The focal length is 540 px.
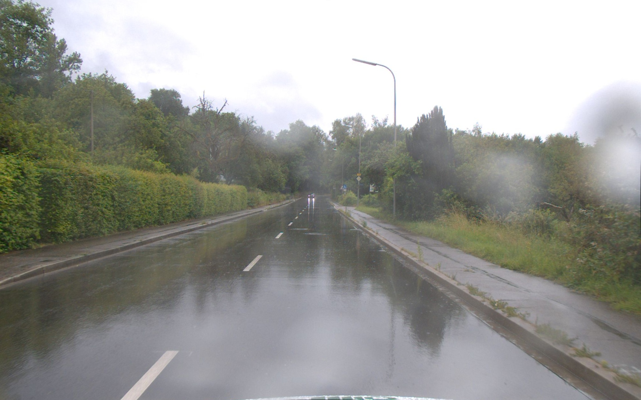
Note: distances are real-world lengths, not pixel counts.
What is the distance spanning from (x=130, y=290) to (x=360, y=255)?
41.0 meters

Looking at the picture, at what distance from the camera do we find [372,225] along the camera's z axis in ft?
87.0

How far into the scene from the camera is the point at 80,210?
51.4 feet

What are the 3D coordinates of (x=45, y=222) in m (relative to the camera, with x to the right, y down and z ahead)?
(-7.49, 0.66, 14.40)

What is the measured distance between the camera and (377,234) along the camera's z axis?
2086cm

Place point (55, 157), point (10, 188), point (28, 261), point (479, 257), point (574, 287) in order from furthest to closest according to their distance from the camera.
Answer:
point (55, 157)
point (479, 257)
point (10, 188)
point (28, 261)
point (574, 287)

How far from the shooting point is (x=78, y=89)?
64.2 metres

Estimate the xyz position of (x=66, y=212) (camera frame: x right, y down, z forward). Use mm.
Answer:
(-7059, 417, 14704)

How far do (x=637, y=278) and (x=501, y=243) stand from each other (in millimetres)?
7198

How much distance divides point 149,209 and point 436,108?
1425 cm

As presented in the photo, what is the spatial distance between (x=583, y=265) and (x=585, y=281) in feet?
1.31

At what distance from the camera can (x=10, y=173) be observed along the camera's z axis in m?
12.2

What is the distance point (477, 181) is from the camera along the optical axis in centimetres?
2591

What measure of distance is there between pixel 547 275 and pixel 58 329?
40.9 ft

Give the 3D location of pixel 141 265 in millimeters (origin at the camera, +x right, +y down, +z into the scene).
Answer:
(-7337, 2627, 21467)

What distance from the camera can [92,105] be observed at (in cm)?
5438

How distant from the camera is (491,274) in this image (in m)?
10.2

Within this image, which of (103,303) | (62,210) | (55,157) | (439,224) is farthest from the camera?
(439,224)

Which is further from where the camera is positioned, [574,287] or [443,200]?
[443,200]

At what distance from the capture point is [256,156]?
2929 inches

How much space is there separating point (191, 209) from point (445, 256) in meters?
19.6

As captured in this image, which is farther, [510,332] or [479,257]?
[479,257]

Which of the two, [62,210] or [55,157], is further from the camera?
[55,157]
